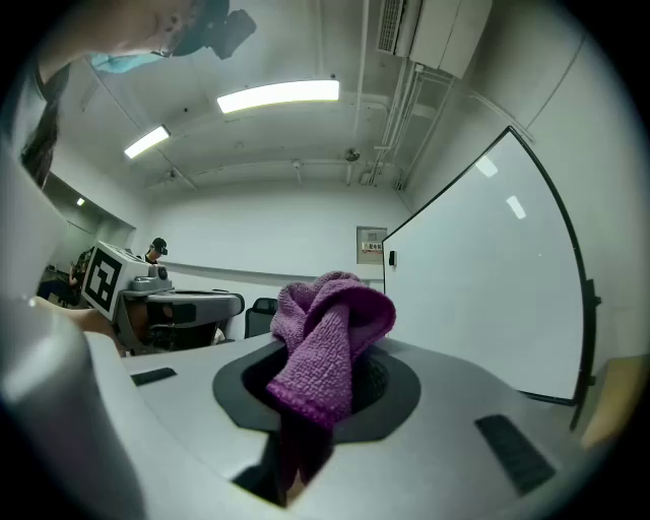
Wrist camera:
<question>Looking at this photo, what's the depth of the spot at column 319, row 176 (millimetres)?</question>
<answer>Estimated at 2465 mm.</answer>
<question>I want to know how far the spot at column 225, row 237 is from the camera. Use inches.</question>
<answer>Maybe 87.9 in.</answer>
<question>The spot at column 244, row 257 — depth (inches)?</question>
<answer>Its depth is about 83.2 in.</answer>
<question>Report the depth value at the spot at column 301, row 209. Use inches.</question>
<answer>Maybe 91.2 in.</answer>
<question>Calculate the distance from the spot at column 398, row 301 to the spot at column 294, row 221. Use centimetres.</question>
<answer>Straight line: 178.3 cm.</answer>
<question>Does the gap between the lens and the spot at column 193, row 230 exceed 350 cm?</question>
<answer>No.</answer>
